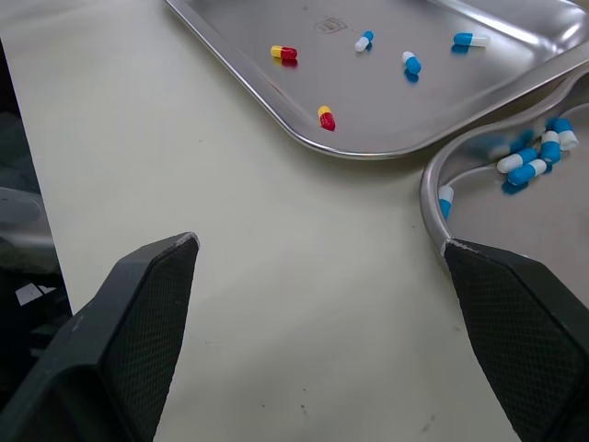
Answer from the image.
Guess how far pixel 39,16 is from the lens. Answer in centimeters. 32.4
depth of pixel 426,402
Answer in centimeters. 11.4
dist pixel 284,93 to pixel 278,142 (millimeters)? 39
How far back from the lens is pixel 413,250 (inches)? 6.1
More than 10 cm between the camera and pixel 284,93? Yep.
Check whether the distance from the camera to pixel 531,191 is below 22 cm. Yep.
